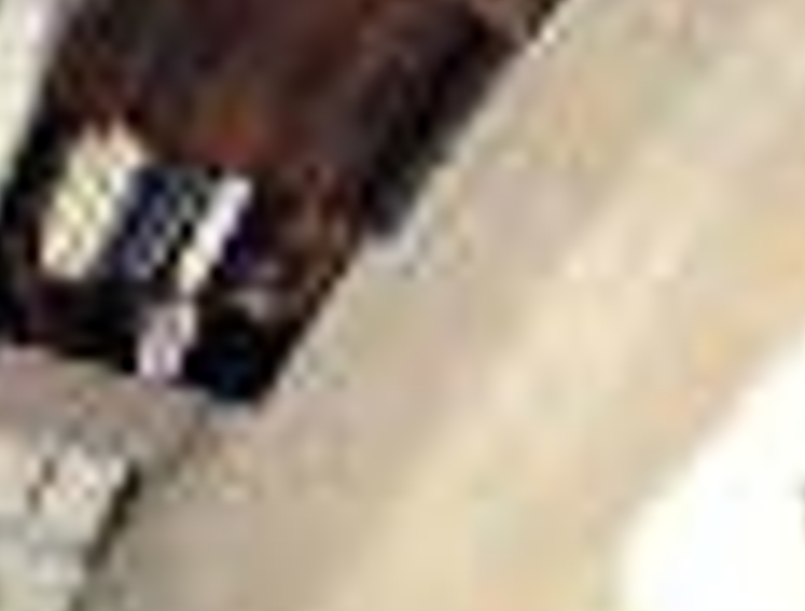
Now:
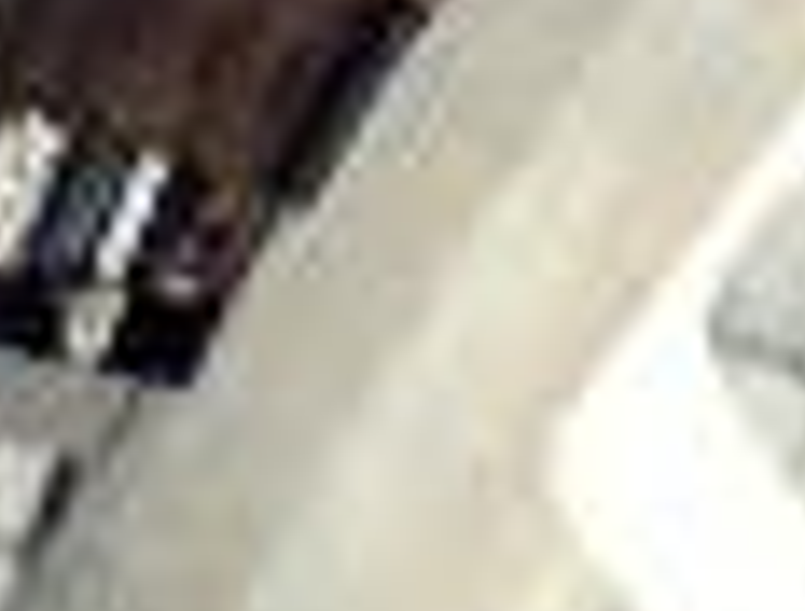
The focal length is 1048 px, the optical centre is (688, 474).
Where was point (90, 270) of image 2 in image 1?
[169, 285]
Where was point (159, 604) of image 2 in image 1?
out of view
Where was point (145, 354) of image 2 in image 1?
[220, 372]
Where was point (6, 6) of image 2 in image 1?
[93, 19]
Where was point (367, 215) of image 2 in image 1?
[449, 246]
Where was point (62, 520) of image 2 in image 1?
[126, 532]
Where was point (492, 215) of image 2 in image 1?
[574, 256]
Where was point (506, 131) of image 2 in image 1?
[592, 172]
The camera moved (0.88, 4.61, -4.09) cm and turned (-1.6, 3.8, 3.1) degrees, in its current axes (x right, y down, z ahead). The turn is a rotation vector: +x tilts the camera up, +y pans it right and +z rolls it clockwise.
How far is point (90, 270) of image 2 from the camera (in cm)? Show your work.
In image 1: (169, 285)
Lens distortion: too large to triangulate
Estimated depth ≈ 224.3 cm
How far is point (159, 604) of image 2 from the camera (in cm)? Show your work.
In image 1: out of view, so can't triangulate
Estimated depth ≈ 248.9 cm
